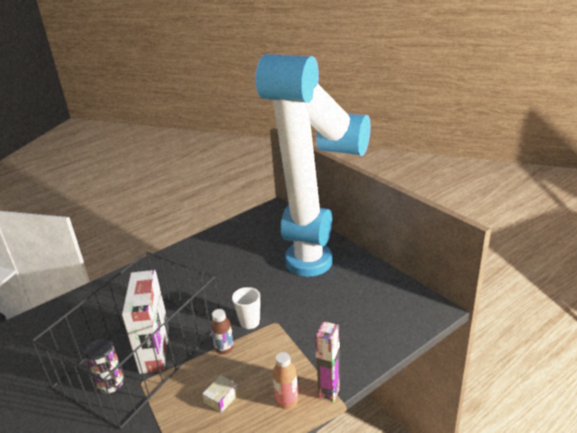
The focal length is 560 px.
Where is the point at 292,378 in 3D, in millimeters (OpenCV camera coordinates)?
(9, 352, 1218)

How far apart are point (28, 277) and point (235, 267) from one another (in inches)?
34.12

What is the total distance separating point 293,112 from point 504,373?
4.639 feet

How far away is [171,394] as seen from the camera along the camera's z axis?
1.313 m

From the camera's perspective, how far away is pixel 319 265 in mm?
1642

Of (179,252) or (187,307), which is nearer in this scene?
(187,307)

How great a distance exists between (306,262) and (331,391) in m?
0.481

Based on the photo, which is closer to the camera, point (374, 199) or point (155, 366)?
point (155, 366)

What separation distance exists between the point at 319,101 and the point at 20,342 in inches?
40.19

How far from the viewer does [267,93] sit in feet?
4.325

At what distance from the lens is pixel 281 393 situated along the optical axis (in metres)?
1.235

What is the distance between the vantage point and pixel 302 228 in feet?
5.202

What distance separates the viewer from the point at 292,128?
1375 mm

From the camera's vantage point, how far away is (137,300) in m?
1.303

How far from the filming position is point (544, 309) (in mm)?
2422

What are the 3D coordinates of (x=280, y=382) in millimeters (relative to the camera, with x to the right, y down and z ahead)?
(-17, 359, 1214)

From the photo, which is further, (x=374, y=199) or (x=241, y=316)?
(x=374, y=199)
